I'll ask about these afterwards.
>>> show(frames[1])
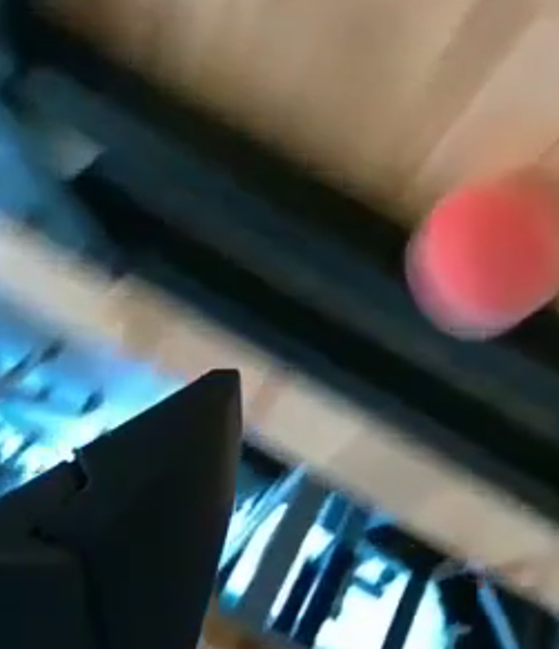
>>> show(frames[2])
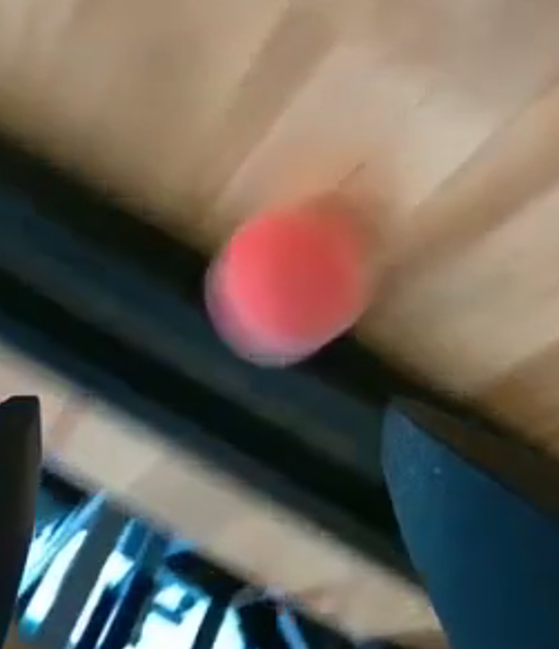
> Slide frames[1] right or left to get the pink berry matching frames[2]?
left
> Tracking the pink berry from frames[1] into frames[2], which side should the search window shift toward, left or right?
left
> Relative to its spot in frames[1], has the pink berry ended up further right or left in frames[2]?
left
